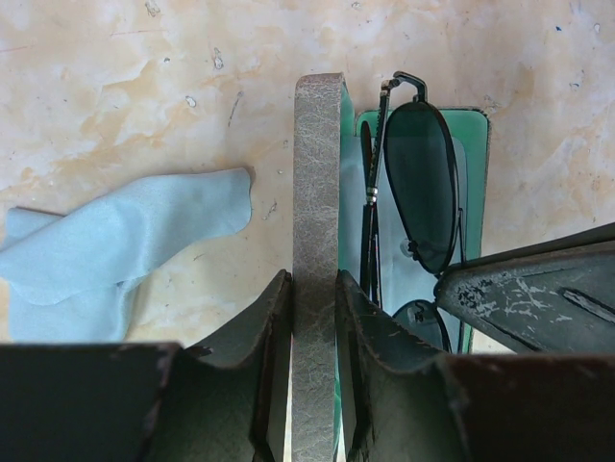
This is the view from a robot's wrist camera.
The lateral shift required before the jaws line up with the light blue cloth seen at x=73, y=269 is 11.9 cm to the left.
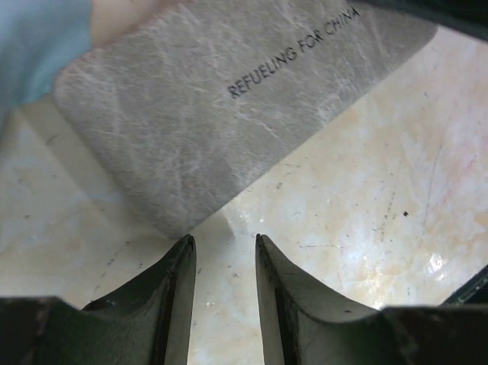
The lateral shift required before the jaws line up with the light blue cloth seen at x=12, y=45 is 6.6 cm to the left.
